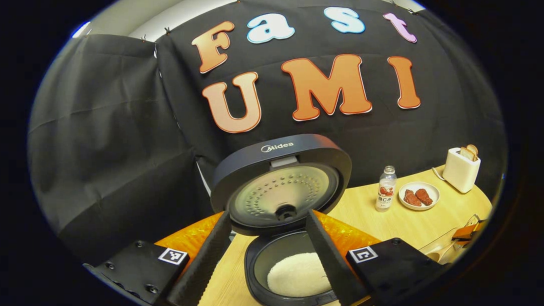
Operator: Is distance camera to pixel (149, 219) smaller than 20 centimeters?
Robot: Nope
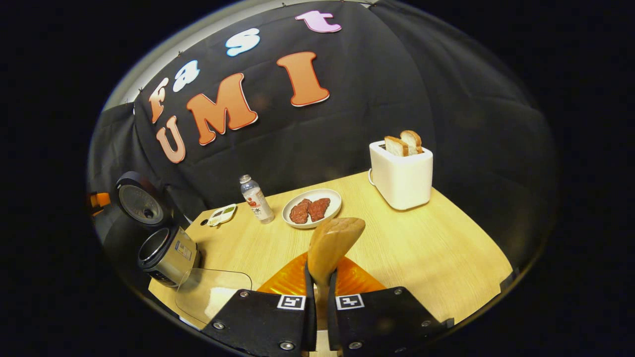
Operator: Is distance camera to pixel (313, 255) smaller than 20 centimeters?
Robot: Yep
